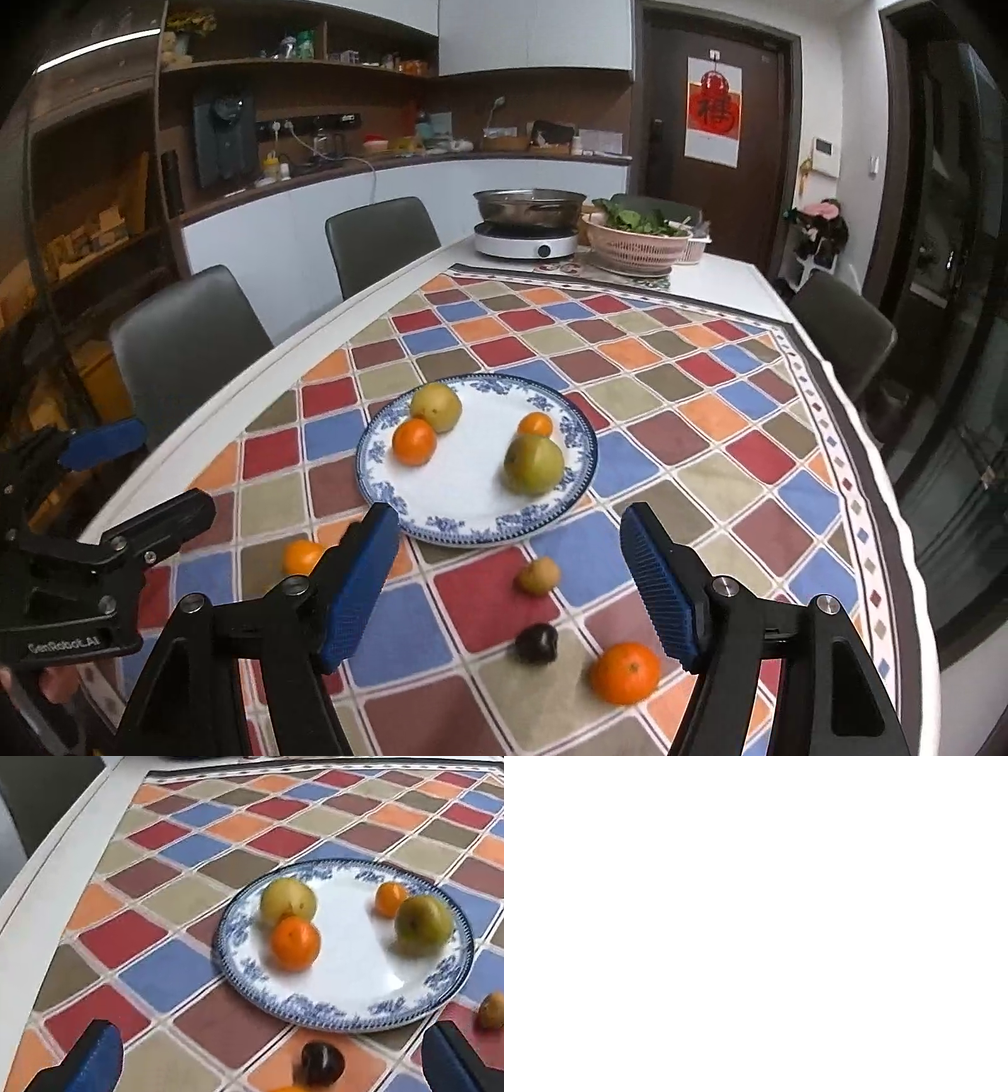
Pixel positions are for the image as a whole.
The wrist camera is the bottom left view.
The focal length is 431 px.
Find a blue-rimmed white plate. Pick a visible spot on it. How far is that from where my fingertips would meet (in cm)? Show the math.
Where the fingertips would meet: at (271, 1022), depth ≈ 13.1 cm
Blue-rimmed white plate: at (444, 987), depth ≈ 29.8 cm
Ahead = object depth − fingertip depth = 29.8 − 13.1 = 16.7 cm
Right of the fingertips ≈ 12.8 cm
Down from the fingertips ≈ 2.2 cm
Distance = √(ahead² + right² + down²) = √(16.7² + 12.8² + 2.2²) = 21.2 cm
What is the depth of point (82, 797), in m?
0.702
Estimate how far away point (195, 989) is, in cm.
32.7
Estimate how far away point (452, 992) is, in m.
0.290
